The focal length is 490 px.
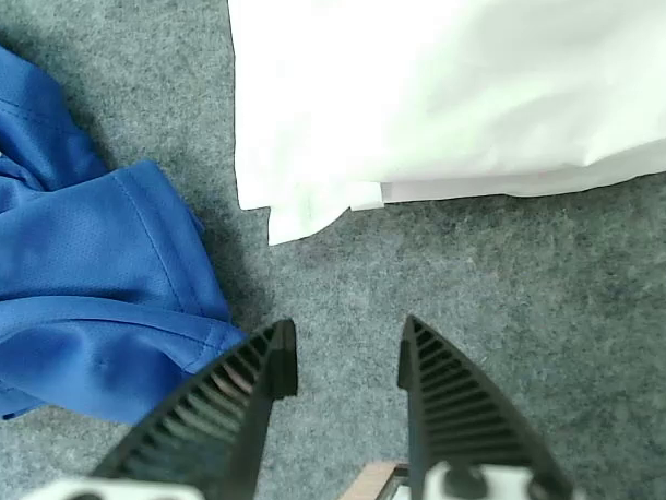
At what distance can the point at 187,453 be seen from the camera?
0.082 meters

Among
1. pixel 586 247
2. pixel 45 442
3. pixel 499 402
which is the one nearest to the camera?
pixel 499 402

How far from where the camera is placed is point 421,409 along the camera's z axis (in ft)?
0.302

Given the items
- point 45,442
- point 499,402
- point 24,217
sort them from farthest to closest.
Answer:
point 45,442, point 24,217, point 499,402

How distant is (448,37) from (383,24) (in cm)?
2.6

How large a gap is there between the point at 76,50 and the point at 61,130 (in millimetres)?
42

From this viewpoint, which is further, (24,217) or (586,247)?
(586,247)

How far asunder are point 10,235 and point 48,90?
6.8cm

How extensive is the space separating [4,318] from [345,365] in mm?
134

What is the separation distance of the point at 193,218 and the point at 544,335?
6.13 inches

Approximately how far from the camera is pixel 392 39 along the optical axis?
190 millimetres

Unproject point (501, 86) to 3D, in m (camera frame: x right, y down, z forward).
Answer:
(0.063, -0.061, 0.185)

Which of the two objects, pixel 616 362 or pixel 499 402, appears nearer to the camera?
pixel 499 402

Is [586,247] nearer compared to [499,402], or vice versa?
[499,402]

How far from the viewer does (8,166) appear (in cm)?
19.3

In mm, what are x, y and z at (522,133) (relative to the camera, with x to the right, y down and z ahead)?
(70, -43, 184)

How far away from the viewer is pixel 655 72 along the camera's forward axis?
185 mm

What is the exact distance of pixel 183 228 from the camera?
0.198 metres

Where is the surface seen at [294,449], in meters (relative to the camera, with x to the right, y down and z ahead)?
(-0.018, 0.092, 0.227)

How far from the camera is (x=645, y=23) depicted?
0.185 metres

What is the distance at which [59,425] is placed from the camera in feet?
0.802

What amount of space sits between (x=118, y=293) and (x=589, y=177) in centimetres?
18.6

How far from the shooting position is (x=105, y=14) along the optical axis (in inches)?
8.69
